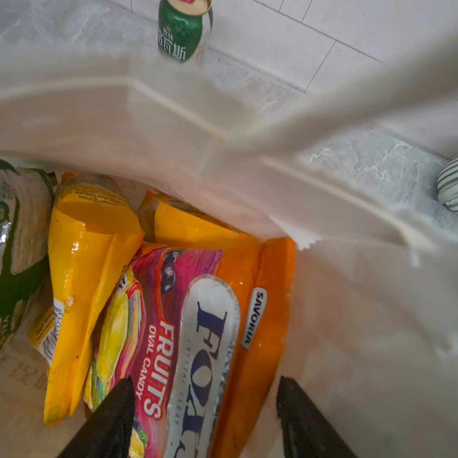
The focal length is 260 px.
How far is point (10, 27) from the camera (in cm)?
37.3
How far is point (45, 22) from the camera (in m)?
0.387
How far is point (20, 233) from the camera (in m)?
0.153
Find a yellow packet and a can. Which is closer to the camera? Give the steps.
Yellow packet: pixel (94, 239), depth ≈ 15.6 cm
Can: pixel (186, 18), depth ≈ 29.0 cm
Compare the depths: 15.6 < 29.0
Closer to the camera: yellow packet
